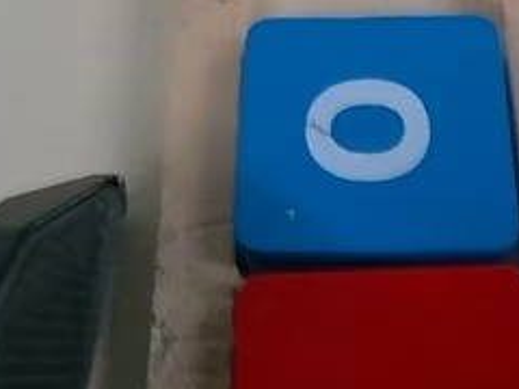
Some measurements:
**Would panning the wrist camera slightly left bring the blue block at (377, 132) nearer the image centre?**
No

**For someone facing the lens head-on, which arm, right or left, could reach the blue block at (377, 132) without crossing their body?**
Left

